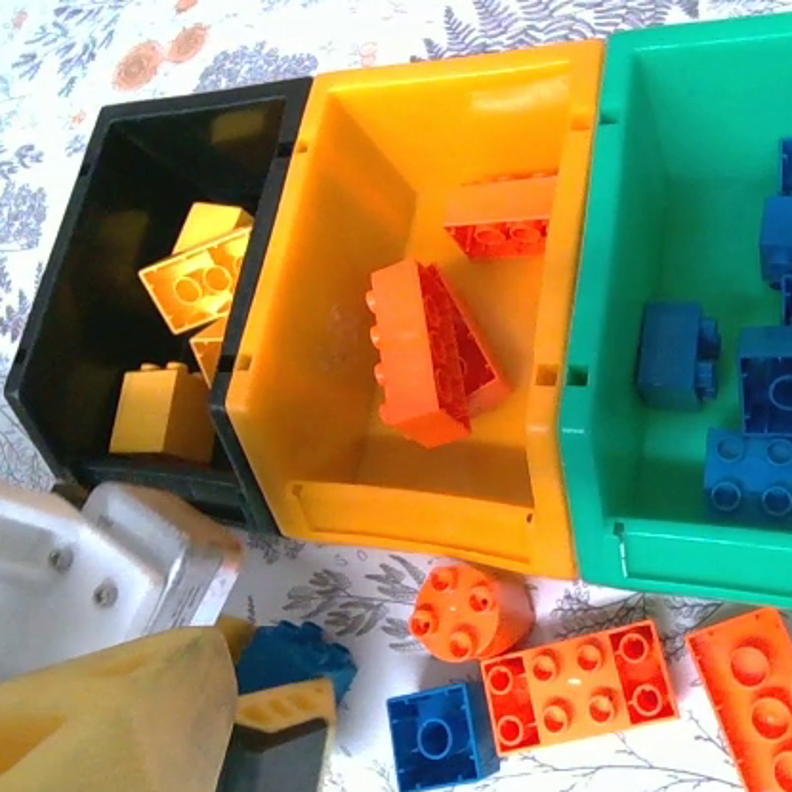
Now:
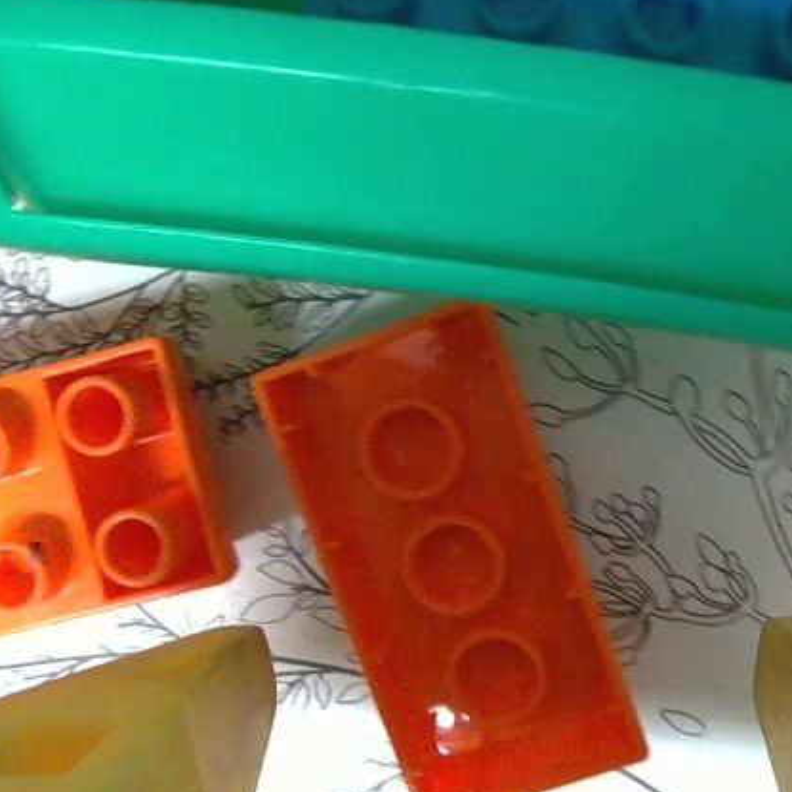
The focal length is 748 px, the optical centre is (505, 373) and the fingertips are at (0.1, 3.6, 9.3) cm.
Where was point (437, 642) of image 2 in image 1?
[766, 755]
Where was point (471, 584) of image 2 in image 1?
[777, 728]
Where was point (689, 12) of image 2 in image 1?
out of view
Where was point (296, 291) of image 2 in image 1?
[691, 602]
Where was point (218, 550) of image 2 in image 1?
[674, 705]
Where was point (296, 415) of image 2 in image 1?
[702, 651]
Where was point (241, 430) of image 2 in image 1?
[675, 657]
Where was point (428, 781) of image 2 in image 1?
out of view
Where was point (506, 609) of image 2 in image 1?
out of view
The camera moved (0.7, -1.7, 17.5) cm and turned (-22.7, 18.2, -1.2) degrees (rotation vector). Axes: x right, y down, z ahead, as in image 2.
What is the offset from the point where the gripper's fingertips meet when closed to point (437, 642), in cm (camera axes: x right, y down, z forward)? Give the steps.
In image 1: (766, 755)
Lens distortion: small
With the camera's turn undone = (766, 755) rotated by (22.7, -18.2, 1.2) degrees = (499, 420)
Shift in y = 420 − 642 = -222 px
Pixels from centre = 420 − 373 = 47 px
Depth = (focal length × move down − pixels from centre × move ahead) / shift = (748 × (-1.7) − 47 × 17.5) / (-222) = (-1271.6 − 822.5) / (-222) = -2094.1 / (-222) = 9.4 cm
Right of the camera = (x − centre x) × depth / focal length = (437 − 505) × 9.4 / 748 = -0.9 cm
Down from the camera = (y − centre y) × depth / focal length = (642 − 373) × 9.4 / 748 = 3.4 cm
From the fingertips = (right, down, depth) − fingertips = (-0.9, 3.4, 9.4) − (0.1, 3.6, 9.3) = (-1.0, -0.2, 0.1) cm
Between the fingers? yes
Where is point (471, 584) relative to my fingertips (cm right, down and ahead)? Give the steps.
In image 1: (777, 728)
Lens distortion: small
With the camera's turn undone = (777, 728) rotated by (22.7, -18.2, 1.2) degrees = (509, 399)
Shift in y = 399 − 584 = -185 px
Pixels from centre = 399 − 373 = 26 px
Depth = (focal length × move down − pixels from centre × move ahead) / shift = (748 × (-1.7) − 26 × 17.5) / (-185) = (-1271.6 − 455) / (-185) = -1726.6 / (-185) = 9.3 cm
Right of the camera = (x − centre x) × depth / focal length = (471 − 505) × 9.3 / 748 = -0.4 cm
Down from the camera = (y − centre y) × depth / focal length = (584 − 373) × 9.3 / 748 = 2.6 cm
From the fingertips = (right, down, depth) − fingertips = (-0.4, 2.6, 9.3) − (0.1, 3.6, 9.3) = (-0.5, -1.0, 0.0) cm
Between the fingers? yes
